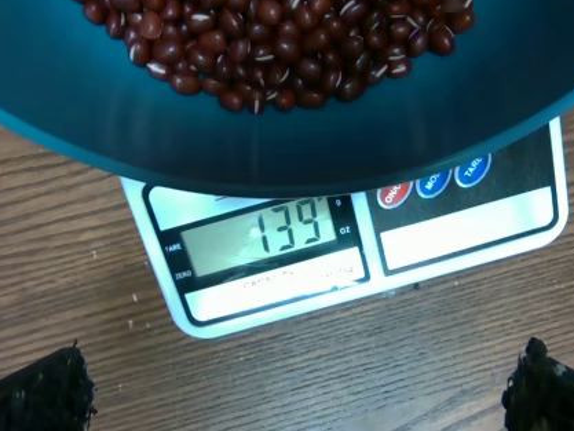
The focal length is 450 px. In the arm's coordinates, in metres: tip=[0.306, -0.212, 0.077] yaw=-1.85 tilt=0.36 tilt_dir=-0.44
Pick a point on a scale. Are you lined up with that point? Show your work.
Scale: at (260, 259)
Where the gripper would land: (296, 290)
Offset right in the picture ≈ -0.013 m
Offset up in the picture ≈ 0.012 m
Picture right, in the arm's axes = (cos(yaw), sin(yaw)) = (cos(-1.85), sin(-1.85)) = (-0.276, -0.961)
Picture up, in the arm's axes = (-sin(yaw), cos(yaw)) = (0.961, -0.276)
Move = offset right · picture right + offset up · picture up = -0.013 · (-0.276, -0.961) + 0.012 · (0.961, -0.276) = (0.015, 0.009) m
New position = tip + move = (0.306, -0.212) + (0.015, 0.009) = (0.321, -0.203) m
Length of the move = √(0.015² + 0.009²) = 0.017 m
Lined up (within 0.02 m)? 0.017 < 0.02, so yes
